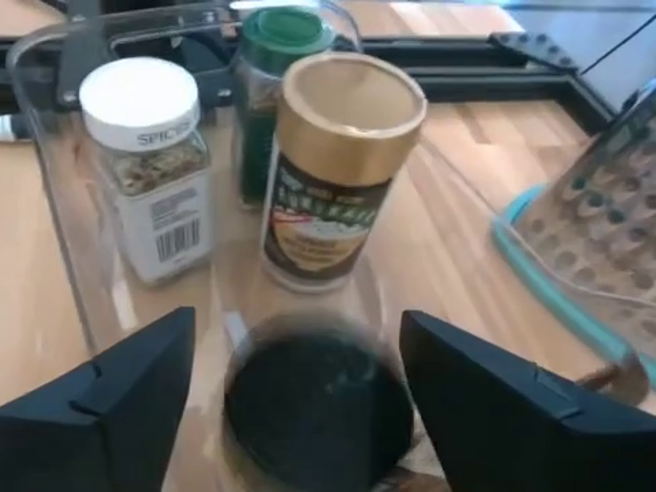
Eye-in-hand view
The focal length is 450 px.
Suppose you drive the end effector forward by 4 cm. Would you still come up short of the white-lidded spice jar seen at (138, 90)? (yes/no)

Yes.

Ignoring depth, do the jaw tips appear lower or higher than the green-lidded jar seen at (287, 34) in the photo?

Lower.

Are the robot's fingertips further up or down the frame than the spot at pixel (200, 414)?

Up.

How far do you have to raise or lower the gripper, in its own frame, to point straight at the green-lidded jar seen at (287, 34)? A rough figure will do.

8 cm up.

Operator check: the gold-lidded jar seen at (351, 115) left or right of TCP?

Right.

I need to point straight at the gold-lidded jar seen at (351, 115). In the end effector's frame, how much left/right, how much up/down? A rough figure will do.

2 cm to the right; 4 cm up.

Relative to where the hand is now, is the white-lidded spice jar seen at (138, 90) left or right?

Left.

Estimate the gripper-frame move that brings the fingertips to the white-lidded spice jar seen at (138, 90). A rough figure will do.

6 cm to the left; 5 cm up; 9 cm forward.

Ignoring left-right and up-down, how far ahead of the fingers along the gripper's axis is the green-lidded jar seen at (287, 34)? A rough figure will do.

14 cm.

